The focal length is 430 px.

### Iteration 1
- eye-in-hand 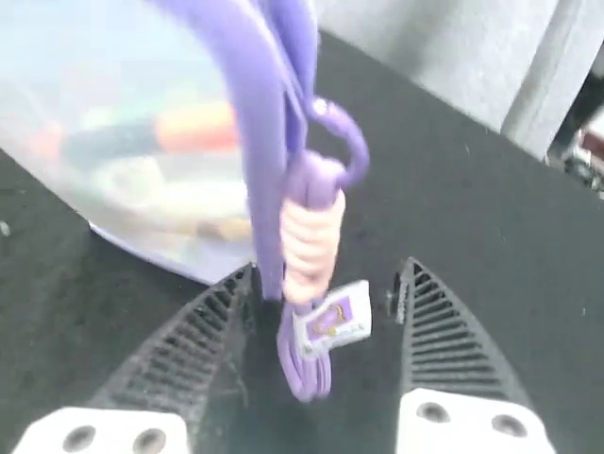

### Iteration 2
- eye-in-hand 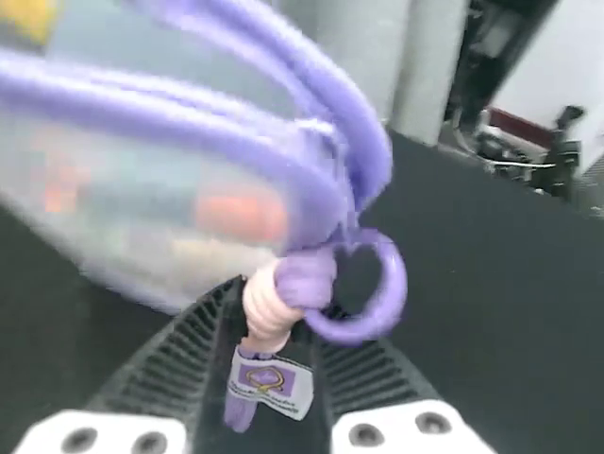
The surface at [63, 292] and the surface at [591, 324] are 0.341m apart.
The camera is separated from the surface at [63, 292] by 0.257m.
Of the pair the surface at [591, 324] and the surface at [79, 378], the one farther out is the surface at [591, 324].
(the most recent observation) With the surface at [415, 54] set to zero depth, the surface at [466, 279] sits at -0.235m.
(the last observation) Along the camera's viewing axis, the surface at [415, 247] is 0.308m out.
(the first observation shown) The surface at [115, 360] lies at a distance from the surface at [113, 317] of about 0.024m.
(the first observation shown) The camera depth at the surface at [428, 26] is 0.485m.
